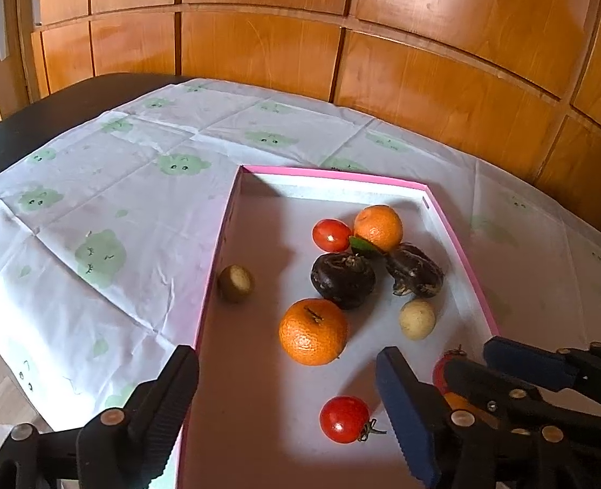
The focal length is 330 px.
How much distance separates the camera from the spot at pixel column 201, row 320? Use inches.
6.8 in
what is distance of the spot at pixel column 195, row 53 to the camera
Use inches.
24.1 in
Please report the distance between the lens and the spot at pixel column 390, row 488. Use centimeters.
13.7 cm
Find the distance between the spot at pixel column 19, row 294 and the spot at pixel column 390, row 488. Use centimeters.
29.5 cm
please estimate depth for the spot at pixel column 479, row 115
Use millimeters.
458 mm
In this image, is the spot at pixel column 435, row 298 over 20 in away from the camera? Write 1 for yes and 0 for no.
0
